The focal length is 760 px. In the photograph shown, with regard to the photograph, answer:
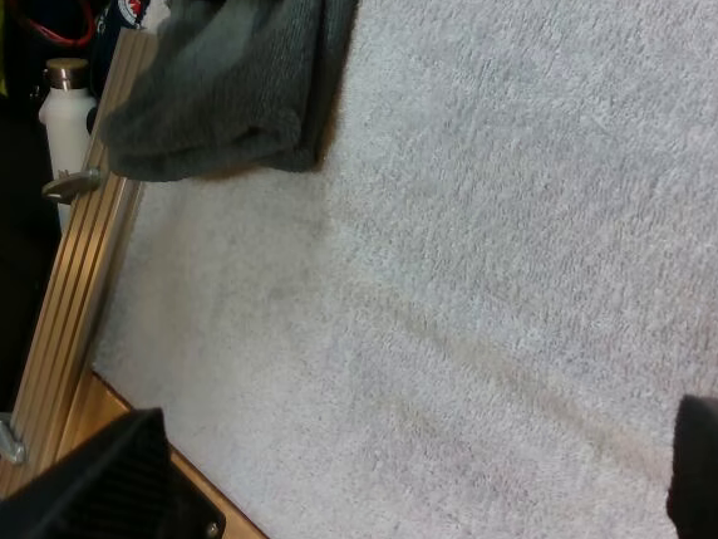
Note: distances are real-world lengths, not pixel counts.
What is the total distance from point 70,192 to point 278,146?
0.268m

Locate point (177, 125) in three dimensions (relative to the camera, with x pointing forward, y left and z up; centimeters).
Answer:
(45.0, 10.5, 8.4)

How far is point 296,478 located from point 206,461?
86mm

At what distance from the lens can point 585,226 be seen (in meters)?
0.304

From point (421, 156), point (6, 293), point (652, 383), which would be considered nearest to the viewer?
point (652, 383)

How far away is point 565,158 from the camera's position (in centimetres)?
31.4

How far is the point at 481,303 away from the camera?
0.336m

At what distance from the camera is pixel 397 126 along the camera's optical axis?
387 millimetres

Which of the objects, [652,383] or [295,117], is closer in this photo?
[652,383]

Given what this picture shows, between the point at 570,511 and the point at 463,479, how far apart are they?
52mm

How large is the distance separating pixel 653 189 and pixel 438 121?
4.59 inches

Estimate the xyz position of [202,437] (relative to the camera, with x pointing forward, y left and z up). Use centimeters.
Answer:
(47.7, 9.6, -10.4)

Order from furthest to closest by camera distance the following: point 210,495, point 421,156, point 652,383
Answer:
point 210,495, point 421,156, point 652,383

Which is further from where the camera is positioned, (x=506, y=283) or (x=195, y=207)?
(x=195, y=207)

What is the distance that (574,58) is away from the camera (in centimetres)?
31.6

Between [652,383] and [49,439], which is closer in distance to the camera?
[652,383]

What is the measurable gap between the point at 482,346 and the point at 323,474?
120 millimetres

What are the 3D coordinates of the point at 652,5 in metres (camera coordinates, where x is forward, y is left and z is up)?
(0.294, -0.113, 0.102)

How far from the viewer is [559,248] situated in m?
0.311

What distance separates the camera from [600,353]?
293 mm

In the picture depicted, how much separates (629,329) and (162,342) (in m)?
0.335

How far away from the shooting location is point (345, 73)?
1.376 feet

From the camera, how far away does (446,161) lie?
0.361m
